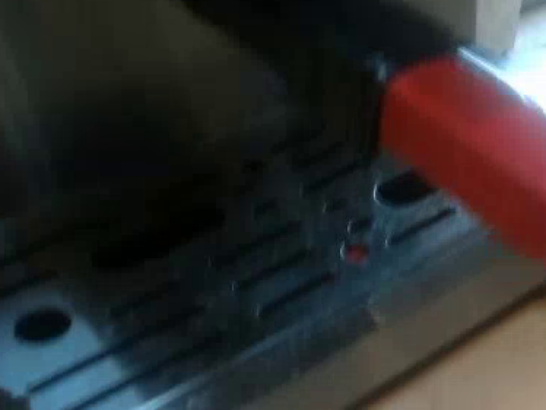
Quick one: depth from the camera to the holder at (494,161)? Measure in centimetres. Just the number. 15.3
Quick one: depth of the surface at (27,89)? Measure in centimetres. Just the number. 32.1
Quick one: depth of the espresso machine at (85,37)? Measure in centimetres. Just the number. 32.2
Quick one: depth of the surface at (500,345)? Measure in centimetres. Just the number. 36.2
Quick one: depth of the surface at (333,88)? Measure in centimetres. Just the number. 18.1
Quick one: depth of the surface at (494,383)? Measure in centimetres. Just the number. 34.6
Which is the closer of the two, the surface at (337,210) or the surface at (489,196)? surface at (489,196)
